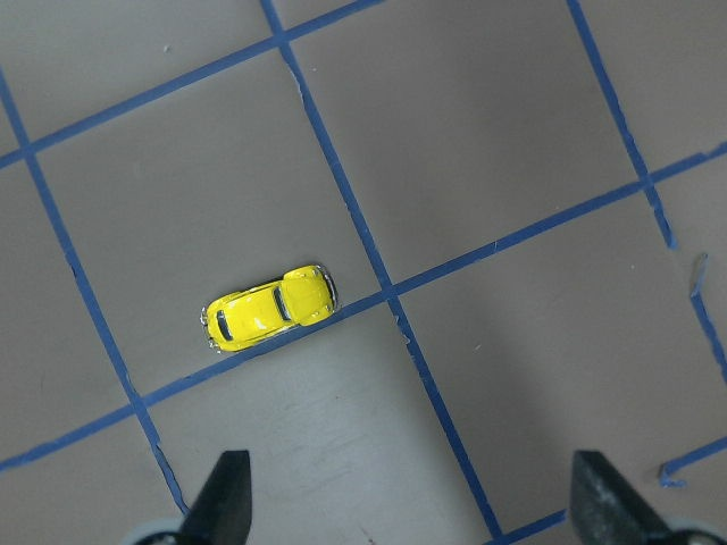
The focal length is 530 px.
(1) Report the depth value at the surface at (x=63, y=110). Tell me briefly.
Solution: Somewhere near 0.455 m.
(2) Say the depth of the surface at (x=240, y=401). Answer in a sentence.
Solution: It's 0.461 m away.
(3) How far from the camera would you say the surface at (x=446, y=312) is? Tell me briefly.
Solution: Roughly 0.458 m from the viewpoint.
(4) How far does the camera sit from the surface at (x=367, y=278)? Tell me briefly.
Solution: 0.458 m or so.
